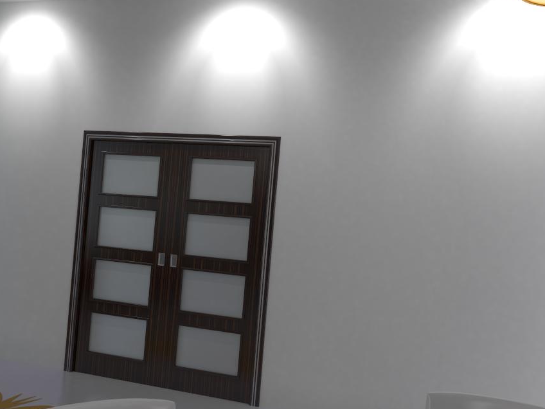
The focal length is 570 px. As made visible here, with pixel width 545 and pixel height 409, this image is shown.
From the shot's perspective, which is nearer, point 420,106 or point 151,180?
point 420,106

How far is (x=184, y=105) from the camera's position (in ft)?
15.2

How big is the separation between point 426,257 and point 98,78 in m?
3.08

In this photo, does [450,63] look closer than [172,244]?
Yes

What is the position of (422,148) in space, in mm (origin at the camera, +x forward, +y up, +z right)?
(4056, 397, 1061)

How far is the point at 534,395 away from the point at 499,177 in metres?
1.46

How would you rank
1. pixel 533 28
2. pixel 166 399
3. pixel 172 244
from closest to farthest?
pixel 533 28 < pixel 166 399 < pixel 172 244

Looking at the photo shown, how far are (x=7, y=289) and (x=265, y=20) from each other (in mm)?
3223

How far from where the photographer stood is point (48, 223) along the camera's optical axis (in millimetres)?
4945

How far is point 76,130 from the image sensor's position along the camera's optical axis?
16.1 feet

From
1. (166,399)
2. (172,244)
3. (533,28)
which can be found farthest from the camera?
(172,244)

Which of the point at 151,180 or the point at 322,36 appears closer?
the point at 322,36

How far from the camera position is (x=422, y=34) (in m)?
4.10

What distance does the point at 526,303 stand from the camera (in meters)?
3.80

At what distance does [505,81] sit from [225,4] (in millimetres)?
2193

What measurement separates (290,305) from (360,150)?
1263mm

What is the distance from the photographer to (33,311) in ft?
16.2

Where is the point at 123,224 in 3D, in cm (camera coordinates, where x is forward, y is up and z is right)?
(477, -17, -125)

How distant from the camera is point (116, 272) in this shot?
15.6ft

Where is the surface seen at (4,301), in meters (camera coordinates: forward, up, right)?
(5.04, -0.86, -2.40)

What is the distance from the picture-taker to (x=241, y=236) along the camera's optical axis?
14.6 feet

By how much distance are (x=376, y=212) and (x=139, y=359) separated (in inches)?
89.8

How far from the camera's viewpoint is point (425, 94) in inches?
160
